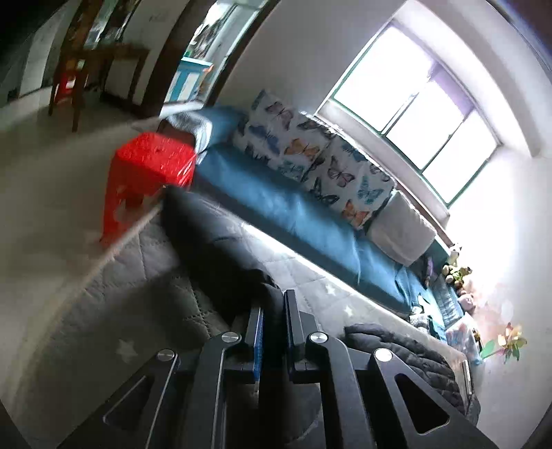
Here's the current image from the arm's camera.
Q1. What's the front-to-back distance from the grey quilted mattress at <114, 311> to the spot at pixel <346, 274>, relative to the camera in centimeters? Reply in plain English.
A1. My estimate is 96.9 cm.

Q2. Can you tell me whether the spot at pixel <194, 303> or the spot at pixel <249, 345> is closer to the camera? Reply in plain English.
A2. The spot at pixel <249, 345> is the nearer one.

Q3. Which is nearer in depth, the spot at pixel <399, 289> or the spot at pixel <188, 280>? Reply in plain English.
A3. Pretty sure it's the spot at pixel <188, 280>.

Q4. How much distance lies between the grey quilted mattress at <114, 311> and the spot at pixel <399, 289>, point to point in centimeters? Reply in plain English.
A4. They're about 162.7 cm apart.

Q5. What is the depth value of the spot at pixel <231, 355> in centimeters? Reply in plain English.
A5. It's about 7.0 cm away.

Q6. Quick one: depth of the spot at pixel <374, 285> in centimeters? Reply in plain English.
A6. 118.0 cm from the camera.

